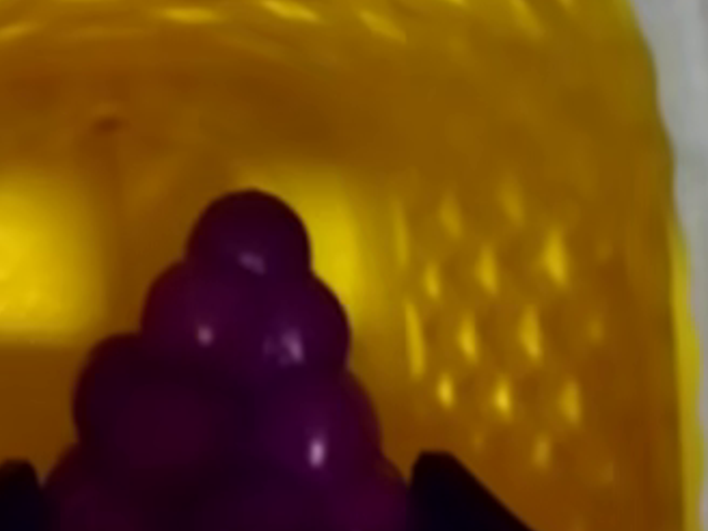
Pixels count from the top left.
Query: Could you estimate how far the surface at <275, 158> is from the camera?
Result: Measured from the camera, the surface at <275, 158> is 8.6 inches away.
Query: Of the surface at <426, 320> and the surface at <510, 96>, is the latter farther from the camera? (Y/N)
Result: N
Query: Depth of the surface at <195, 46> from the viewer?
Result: From the look of it, the surface at <195, 46> is 8.0 inches from the camera.
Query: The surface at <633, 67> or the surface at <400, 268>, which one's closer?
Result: Measured from the camera, the closer of the surface at <400, 268> and the surface at <633, 67> is the surface at <633, 67>.
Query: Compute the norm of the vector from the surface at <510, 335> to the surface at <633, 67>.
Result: The surface at <510, 335> and the surface at <633, 67> sit about 2.7 inches from each other.
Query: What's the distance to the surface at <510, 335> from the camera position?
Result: The surface at <510, 335> has a depth from the camera of 7.1 inches.
